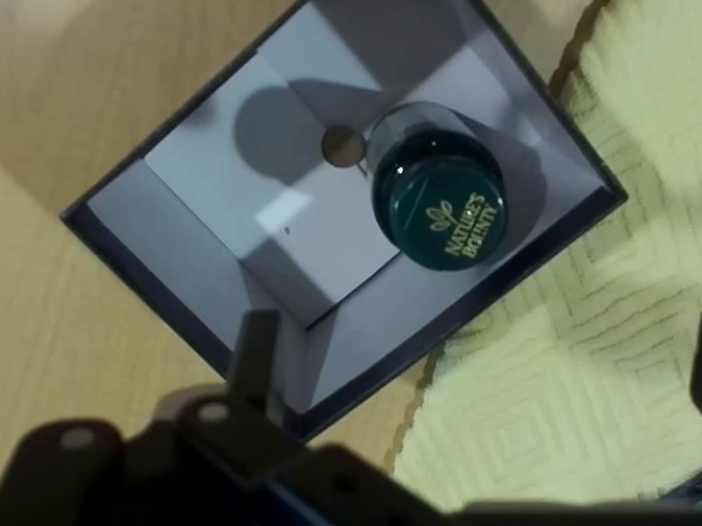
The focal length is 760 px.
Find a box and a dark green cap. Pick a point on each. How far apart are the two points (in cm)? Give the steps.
Box: pixel (224, 220), depth: about 36.5 cm
Dark green cap: pixel (442, 209), depth: about 26.1 cm
Difference in the image plane: about 9.2 cm
Depth difference = 36.5 - 26.1 = 10.4 cm
Total distance = sqrt(difference in the image plane^2 + depth difference^2) = sqrt(9.2^2 + 10.4^2) = 13.9 cm
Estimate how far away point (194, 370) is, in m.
0.39
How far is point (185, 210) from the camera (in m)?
0.36
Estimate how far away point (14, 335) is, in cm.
38.7
